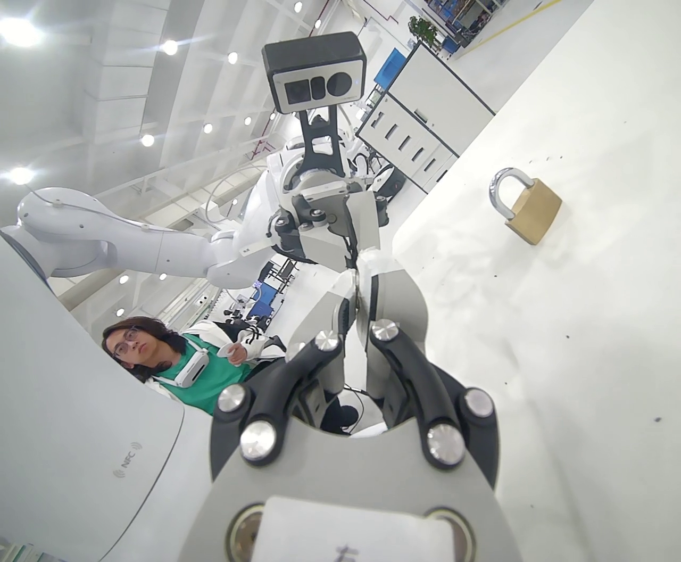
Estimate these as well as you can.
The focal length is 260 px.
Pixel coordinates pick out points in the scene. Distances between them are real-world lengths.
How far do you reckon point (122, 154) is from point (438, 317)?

Approx. 4.94 meters.

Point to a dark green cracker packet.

I can't see the dark green cracker packet here.

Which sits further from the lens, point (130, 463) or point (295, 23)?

Point (295, 23).

